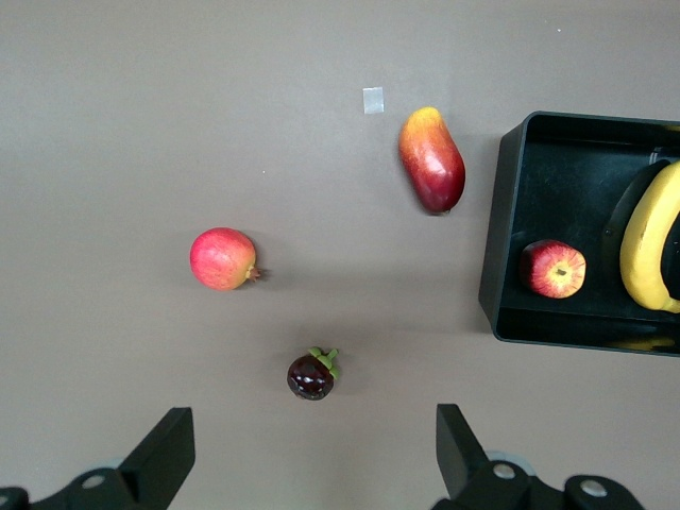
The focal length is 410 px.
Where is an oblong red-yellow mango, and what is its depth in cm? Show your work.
Location: (432, 158)
Edges: (410, 116), (453, 206)
Apparent size = sqrt((453 - 410)^2 + (206 - 116)^2) = 100 px
Real size ≈ 11.4 cm
Depth = focal length * real size / apparent size = 410 * 11.4 / 100 = 46.7 cm
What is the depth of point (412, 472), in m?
0.59
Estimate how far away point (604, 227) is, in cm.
51.3
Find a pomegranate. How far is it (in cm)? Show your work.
Location: (223, 258)
Edges: (191, 265), (256, 252)
Apparent size = sqrt((256 - 191)^2 + (265 - 252)^2) = 66 px
Real size ≈ 7.8 cm
Depth = focal length * real size / apparent size = 410 * 7.8 / 66 = 48.5 cm
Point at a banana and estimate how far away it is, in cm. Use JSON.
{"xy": [650, 238], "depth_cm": 47.4}
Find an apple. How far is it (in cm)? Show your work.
Location: (554, 269)
Edges: (546, 296), (557, 241)
Apparent size = sqrt((557 - 546)^2 + (296 - 241)^2) = 56 px
Real size ≈ 6.4 cm
Depth = focal length * real size / apparent size = 410 * 6.4 / 56 = 46.9 cm
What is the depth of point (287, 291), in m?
0.55
